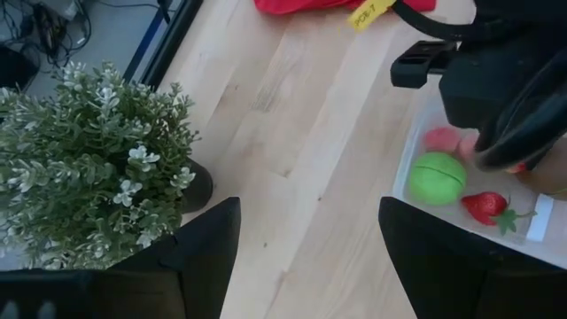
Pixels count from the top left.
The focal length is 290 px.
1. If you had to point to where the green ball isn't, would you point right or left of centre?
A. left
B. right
A. left
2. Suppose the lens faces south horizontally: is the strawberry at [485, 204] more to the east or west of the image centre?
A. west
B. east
A. west
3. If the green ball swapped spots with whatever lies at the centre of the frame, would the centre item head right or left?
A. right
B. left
A. right
